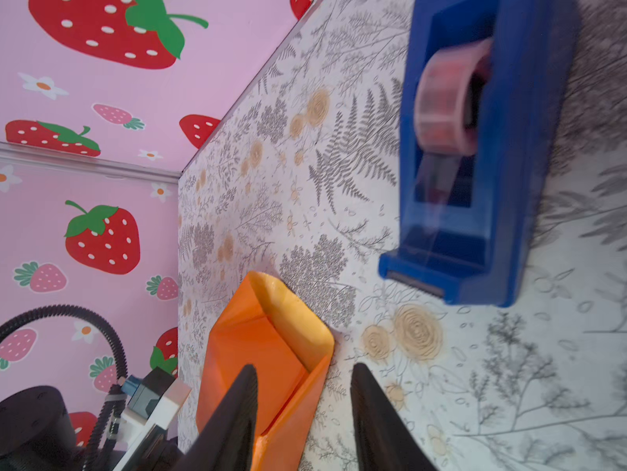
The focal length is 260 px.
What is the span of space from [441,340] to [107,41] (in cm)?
55.5

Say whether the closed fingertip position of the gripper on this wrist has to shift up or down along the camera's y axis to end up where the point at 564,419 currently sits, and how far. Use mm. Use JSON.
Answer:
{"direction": "down", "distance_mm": 42}

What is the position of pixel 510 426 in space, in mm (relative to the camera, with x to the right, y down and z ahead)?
(115, 105, 162)

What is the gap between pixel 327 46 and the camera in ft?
0.96

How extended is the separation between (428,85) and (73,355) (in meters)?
0.90

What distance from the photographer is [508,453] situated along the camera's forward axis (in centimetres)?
16.3

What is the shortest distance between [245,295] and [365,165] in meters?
0.21

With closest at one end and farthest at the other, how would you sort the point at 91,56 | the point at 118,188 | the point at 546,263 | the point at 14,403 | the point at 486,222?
the point at 486,222 < the point at 546,263 < the point at 14,403 < the point at 91,56 < the point at 118,188

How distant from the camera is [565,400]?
0.474 feet

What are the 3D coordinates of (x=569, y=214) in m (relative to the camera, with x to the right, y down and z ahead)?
(0.135, -0.011, 0.144)

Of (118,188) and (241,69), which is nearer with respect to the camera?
(241,69)

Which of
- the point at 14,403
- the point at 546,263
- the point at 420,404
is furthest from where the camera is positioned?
the point at 14,403

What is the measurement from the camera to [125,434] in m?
0.26

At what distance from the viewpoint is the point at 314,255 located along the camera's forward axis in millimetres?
301

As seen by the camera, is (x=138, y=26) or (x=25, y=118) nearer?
(x=138, y=26)

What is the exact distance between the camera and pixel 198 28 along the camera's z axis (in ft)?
1.20

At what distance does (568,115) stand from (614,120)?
1.8 cm

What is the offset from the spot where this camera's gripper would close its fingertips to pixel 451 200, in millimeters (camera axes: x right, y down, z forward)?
(75, -65, 42)

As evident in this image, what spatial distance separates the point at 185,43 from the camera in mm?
389

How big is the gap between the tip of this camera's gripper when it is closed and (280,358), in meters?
0.21

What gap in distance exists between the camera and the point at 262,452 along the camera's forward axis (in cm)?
23.1

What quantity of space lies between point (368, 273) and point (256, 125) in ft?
0.98

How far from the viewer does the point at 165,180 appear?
81.5 centimetres

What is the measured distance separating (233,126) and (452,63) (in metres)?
0.44

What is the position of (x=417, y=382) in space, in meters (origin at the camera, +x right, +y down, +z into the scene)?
(0.079, 0.103, 0.205)

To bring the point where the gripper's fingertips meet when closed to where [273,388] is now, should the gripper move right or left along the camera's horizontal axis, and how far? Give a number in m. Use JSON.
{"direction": "left", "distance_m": 0.035}

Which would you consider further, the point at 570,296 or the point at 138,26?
the point at 138,26
